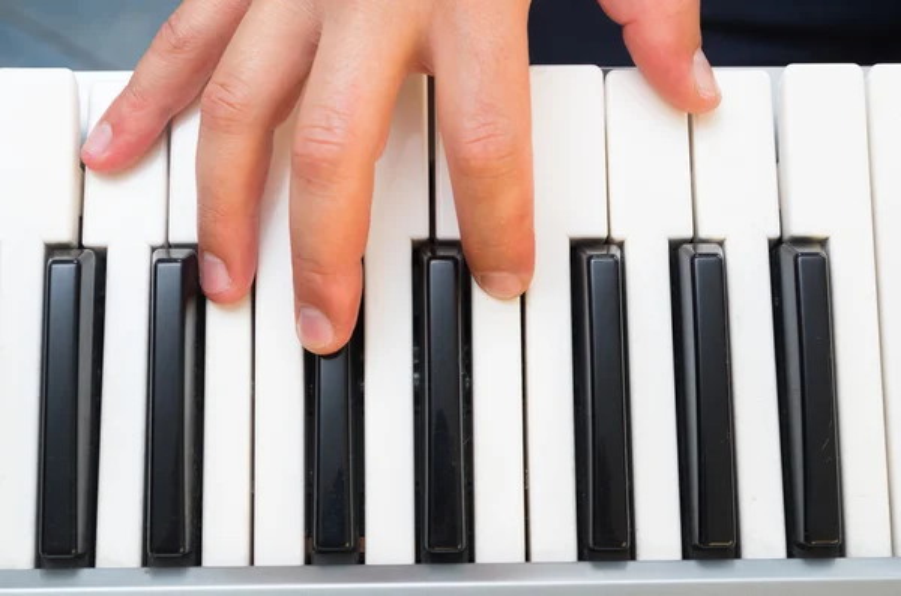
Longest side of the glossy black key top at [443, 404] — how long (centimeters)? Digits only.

8.5

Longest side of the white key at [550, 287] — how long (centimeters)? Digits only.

13.6

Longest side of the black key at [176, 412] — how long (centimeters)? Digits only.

8.5

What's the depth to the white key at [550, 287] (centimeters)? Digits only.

33.9

